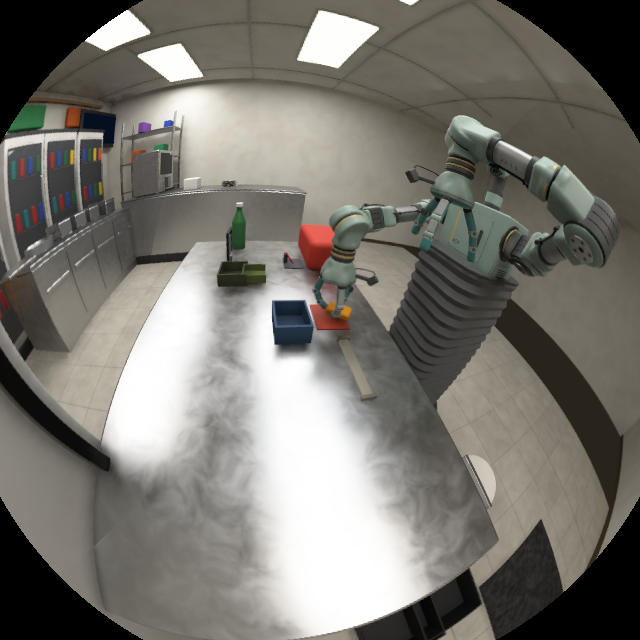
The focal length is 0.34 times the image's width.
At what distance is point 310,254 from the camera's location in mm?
812

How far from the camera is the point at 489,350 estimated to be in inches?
82.64

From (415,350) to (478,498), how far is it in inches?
22.94

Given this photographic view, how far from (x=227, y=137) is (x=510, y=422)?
5323 millimetres

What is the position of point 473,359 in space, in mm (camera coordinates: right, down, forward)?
(1633, 420, 1925)

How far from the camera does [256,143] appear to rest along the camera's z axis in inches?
110.07

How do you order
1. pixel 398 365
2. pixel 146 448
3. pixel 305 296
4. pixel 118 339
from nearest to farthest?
pixel 146 448
pixel 398 365
pixel 305 296
pixel 118 339

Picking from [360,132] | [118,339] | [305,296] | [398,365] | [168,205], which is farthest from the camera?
[360,132]

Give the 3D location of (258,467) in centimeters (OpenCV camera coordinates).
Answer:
(-9.8, 23.6, 28.9)

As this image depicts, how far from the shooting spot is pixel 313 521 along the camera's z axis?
23.0 cm

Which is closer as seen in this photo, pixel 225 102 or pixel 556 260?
pixel 556 260

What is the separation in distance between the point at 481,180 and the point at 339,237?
646.9 centimetres

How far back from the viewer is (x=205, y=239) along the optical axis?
8.361 ft

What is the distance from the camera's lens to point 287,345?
522mm

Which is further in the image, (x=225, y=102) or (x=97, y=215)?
(x=225, y=102)

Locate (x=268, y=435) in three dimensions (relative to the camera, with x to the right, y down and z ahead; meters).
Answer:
(-0.089, 0.200, 0.338)

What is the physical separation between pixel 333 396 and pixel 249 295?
0.414m

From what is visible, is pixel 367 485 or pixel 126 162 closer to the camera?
pixel 367 485

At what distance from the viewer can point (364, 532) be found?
0.219 metres

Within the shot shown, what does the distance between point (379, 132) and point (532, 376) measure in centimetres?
472.5

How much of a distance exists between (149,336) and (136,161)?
3.152 metres

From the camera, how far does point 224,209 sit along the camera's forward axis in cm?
237.8

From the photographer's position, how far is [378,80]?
1.745 m
